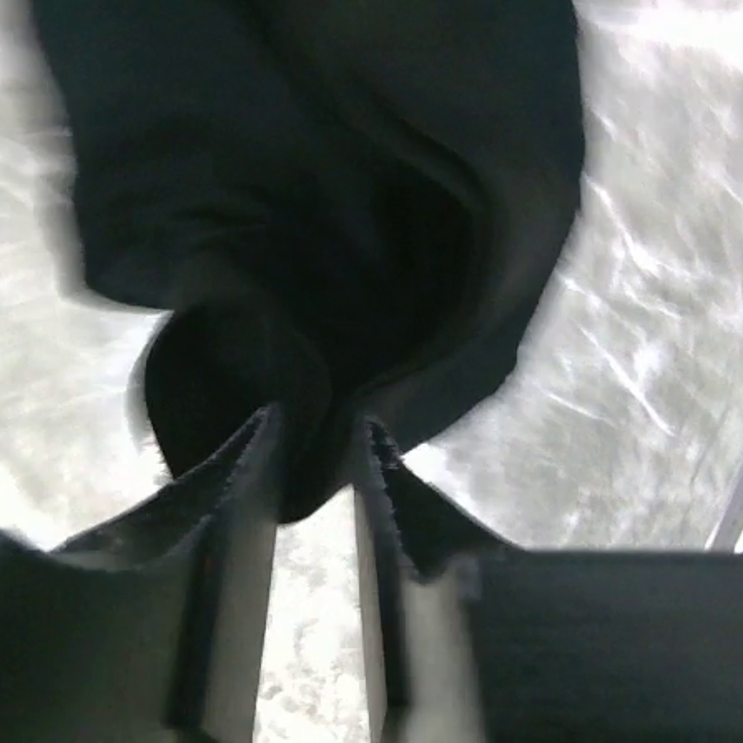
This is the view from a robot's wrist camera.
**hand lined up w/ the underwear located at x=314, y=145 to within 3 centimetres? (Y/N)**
Y

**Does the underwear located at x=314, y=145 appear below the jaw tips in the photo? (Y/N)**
N

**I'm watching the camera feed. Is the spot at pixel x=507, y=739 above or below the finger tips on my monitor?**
below

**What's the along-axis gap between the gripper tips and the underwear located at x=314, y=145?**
8.9 centimetres

